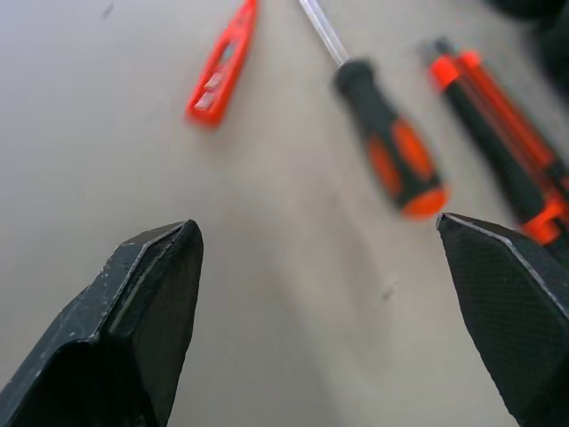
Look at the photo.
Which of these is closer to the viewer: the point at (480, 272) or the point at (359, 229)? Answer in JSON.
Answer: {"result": "point at (480, 272)"}
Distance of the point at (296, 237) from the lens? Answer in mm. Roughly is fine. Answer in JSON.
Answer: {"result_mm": 165}
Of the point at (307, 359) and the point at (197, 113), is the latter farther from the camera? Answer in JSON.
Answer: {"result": true}
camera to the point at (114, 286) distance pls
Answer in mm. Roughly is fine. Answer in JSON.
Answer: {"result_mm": 62}
